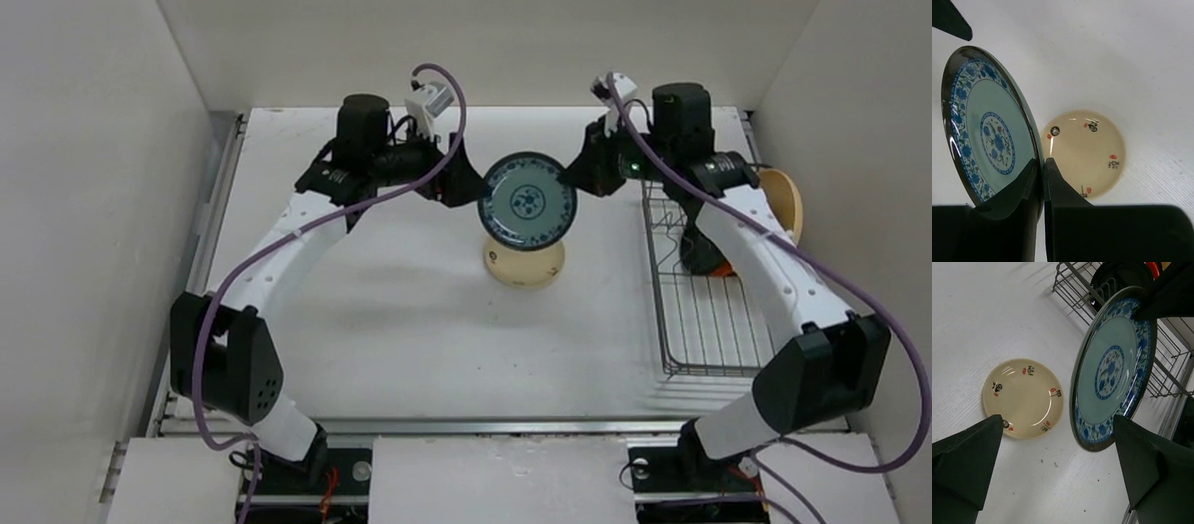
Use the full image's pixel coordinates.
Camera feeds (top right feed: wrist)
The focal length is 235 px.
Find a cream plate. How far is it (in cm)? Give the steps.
Position in the image: (1088, 152)
Edges: (1057, 117), (1116, 181)
Apparent size = √((1116 − 1057)² + (181 − 117)²) = 87 px
Real size ≈ 15.1 cm
Distance = focal length × real size ÷ apparent size = 235 × 15.1 ÷ 87 = 40.8 cm
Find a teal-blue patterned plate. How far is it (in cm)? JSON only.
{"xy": [988, 125], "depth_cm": 20.0}
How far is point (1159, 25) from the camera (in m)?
0.410
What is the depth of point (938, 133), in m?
0.497
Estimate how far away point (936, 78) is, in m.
0.530
